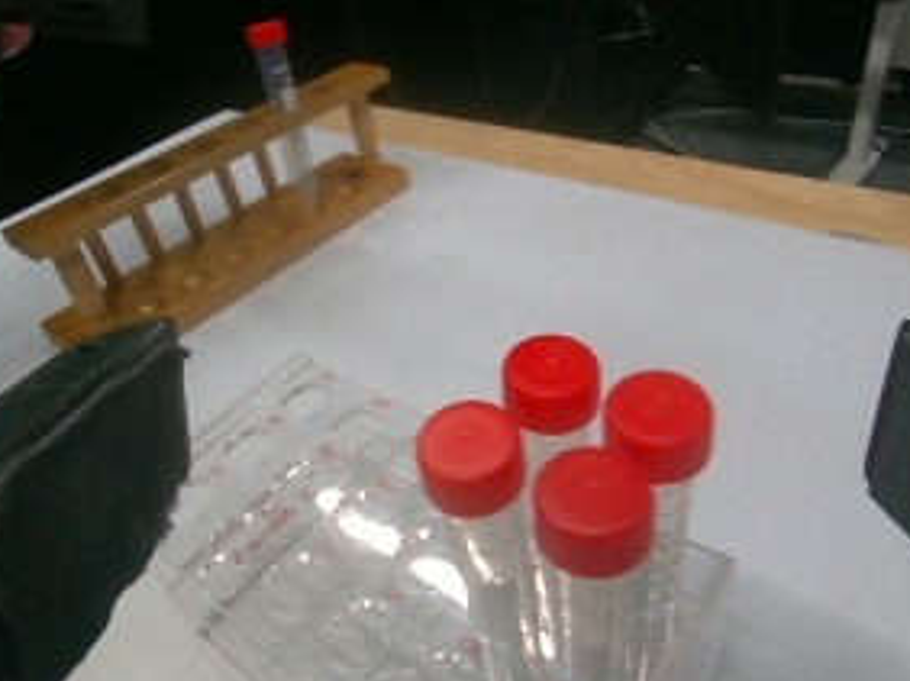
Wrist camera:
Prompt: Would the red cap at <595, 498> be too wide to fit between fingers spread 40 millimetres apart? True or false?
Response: false

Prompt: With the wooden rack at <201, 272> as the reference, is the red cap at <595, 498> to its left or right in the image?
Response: right

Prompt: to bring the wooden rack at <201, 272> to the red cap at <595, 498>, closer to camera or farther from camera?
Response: closer

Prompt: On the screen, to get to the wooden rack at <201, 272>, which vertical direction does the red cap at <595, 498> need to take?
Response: up

